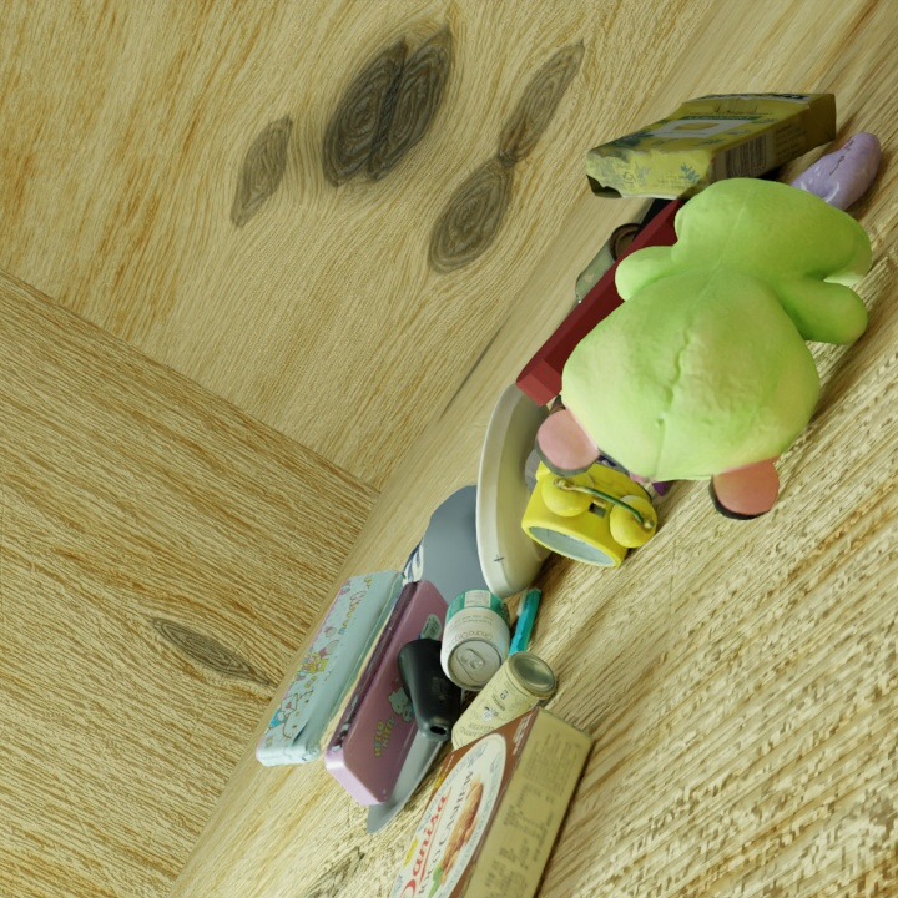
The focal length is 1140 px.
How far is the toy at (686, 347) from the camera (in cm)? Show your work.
Opposite edges: (796, 187), (643, 476)
Real size ≈ 17.8 cm
Size in pixels = √((796 − 643)² + (476 − 187)²) = 327 px
Distance = focal length × real size ÷ size in pixels = 1140 × 17.8 ÷ 327 = 62.1 cm
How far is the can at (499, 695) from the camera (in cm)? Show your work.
Opposite edges: (451, 733), (556, 677)
Real size ≈ 8.1 cm
Size in pixels = √((556 − 451)² + (733 − 677)²) = 119 px
Distance = focal length × real size ÷ size in pixels = 1140 × 8.1 ÷ 119 = 77.6 cm
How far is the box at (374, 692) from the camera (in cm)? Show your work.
Opposite edges: (428, 580), (345, 789)
Real size ≈ 20.2 cm
Size in pixels = √((428 − 345)² + (789 − 580)²) = 225 px
Distance = focal length × real size ÷ size in pixels = 1140 × 20.2 ÷ 225 = 102.3 cm
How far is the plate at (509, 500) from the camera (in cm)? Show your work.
Opposite edges: (509, 385), (513, 595)
Real size ≈ 17.7 cm
Size in pixels = √((513 − 509)² + (595 − 385)²) = 210 px
Distance = focal length × real size ÷ size in pixels = 1140 × 17.7 ÷ 210 = 96.1 cm
